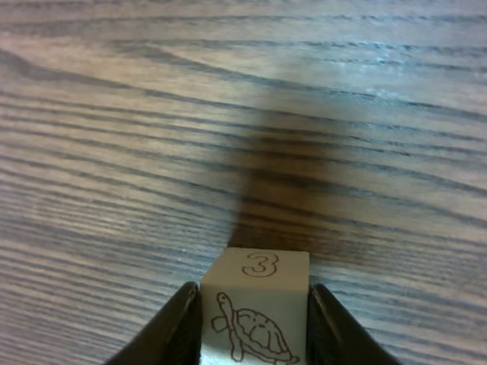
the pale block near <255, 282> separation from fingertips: 0.7 cm
